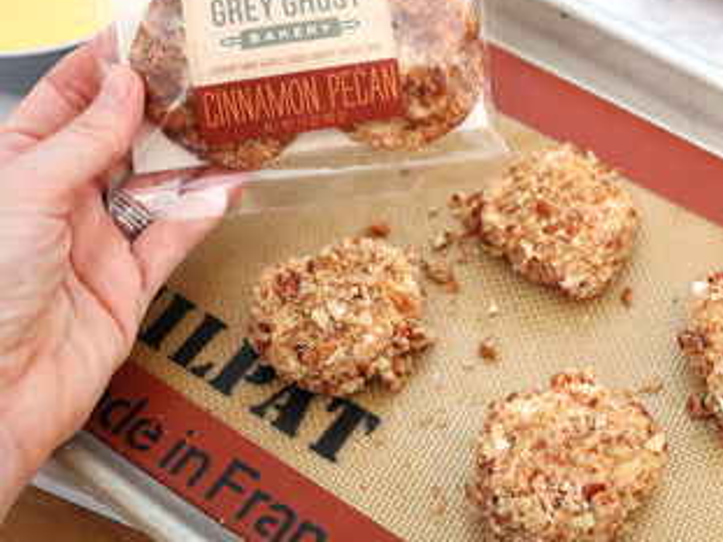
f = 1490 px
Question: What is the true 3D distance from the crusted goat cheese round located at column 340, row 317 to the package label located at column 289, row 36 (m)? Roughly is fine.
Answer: The actual distance between the crusted goat cheese round located at column 340, row 317 and the package label located at column 289, row 36 is close to 0.10 metres.

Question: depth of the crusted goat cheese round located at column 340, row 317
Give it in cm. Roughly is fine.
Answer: The range from the camera to the crusted goat cheese round located at column 340, row 317 is 53 centimetres.

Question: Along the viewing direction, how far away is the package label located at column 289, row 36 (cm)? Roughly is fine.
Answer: From the lens, the package label located at column 289, row 36 is about 52 centimetres away.

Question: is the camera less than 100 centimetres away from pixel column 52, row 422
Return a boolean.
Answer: true

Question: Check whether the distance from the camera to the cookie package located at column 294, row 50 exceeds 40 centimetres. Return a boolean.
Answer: true

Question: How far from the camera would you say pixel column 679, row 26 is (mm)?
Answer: The estimated depth of pixel column 679, row 26 from the camera is 628 millimetres.

